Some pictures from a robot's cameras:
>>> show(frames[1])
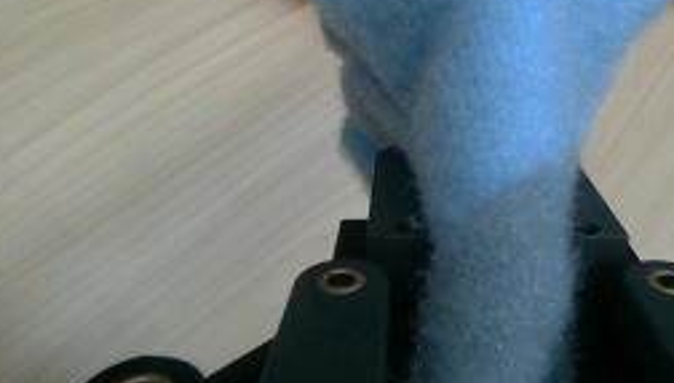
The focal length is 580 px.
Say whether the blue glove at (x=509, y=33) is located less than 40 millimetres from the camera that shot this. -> no
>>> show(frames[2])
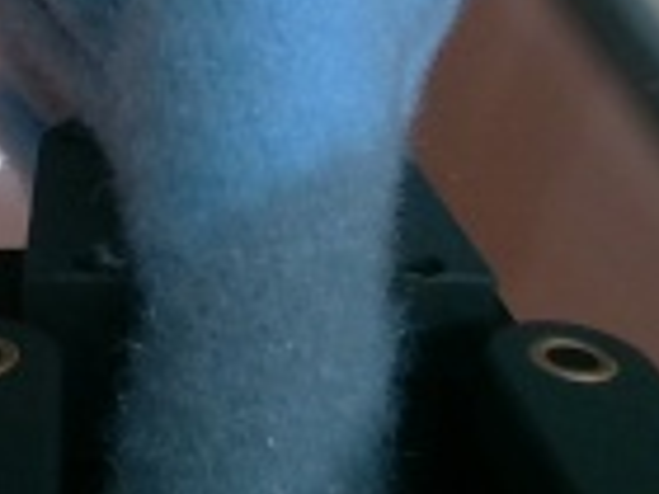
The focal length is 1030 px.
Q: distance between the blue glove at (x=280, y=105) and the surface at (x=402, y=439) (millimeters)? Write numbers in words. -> twenty-seven millimetres
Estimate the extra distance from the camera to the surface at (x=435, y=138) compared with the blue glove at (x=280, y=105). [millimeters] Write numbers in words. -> ninety-two millimetres
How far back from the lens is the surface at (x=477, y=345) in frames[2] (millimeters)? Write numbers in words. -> eighty-two millimetres
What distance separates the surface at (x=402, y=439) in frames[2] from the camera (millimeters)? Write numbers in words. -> eighty-three millimetres
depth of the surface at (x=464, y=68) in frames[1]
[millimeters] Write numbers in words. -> eighty millimetres
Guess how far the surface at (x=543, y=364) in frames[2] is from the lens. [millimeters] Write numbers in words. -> seventy-eight millimetres
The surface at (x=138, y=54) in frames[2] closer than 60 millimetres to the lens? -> no
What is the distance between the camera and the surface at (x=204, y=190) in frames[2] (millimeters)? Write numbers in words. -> eighty millimetres
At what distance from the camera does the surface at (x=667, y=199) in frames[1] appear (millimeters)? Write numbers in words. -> two hundred fifty-six millimetres
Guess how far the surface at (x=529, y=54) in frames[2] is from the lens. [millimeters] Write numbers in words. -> one hundred forty-seven millimetres
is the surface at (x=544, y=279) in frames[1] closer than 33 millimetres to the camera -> no
